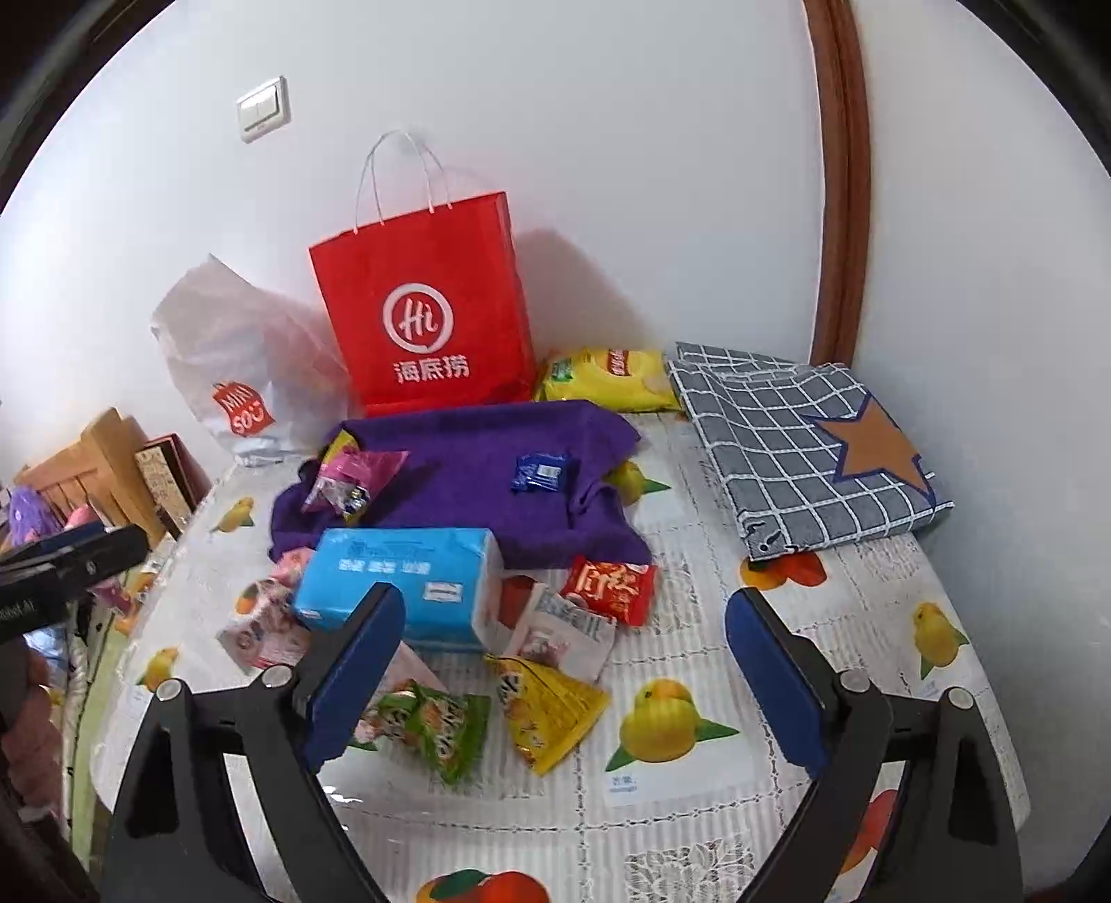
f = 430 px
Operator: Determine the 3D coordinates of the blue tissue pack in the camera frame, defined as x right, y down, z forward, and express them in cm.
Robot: (-8.3, 6.9, 28.5)
